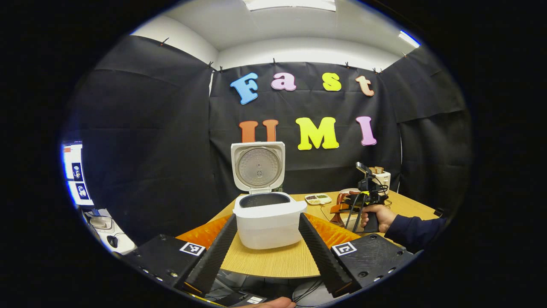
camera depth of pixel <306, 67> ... 95.9 centimeters
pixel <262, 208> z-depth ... 34.1 centimeters
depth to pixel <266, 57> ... 110.8 centimeters
